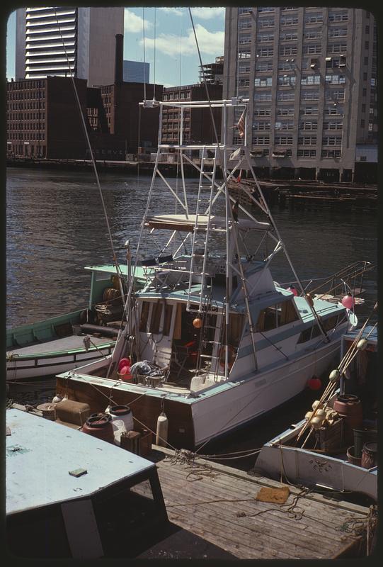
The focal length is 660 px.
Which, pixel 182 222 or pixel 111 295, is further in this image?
pixel 111 295

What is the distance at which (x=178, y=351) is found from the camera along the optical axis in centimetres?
1328

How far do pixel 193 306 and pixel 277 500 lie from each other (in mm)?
4838

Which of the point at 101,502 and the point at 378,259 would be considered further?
the point at 101,502

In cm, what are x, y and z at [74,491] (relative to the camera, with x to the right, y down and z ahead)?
(-102, 182, 579)

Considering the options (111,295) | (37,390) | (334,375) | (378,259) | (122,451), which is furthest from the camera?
(111,295)

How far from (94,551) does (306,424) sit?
18.7 ft

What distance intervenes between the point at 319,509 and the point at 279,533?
1.05 meters

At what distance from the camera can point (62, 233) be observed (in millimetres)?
48000

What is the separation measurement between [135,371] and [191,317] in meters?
1.61

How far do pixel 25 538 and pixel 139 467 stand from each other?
1.36 m

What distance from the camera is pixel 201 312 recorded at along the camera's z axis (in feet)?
39.5

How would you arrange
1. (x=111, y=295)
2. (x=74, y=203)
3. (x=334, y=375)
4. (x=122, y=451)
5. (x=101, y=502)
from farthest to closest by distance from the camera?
(x=74, y=203), (x=111, y=295), (x=334, y=375), (x=122, y=451), (x=101, y=502)

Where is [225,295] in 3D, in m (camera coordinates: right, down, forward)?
(0.66, 0.24, 12.79)

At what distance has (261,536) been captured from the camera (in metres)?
7.52

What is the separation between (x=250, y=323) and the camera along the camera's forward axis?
40.8 feet

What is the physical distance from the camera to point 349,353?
11.8 metres

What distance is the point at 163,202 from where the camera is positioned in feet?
236

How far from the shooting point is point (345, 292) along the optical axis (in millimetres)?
19578

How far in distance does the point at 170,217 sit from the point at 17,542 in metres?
8.77

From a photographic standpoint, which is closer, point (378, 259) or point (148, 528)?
point (378, 259)

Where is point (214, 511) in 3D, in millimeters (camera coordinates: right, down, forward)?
(281, 2824, 8203)

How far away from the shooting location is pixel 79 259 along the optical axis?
37812mm
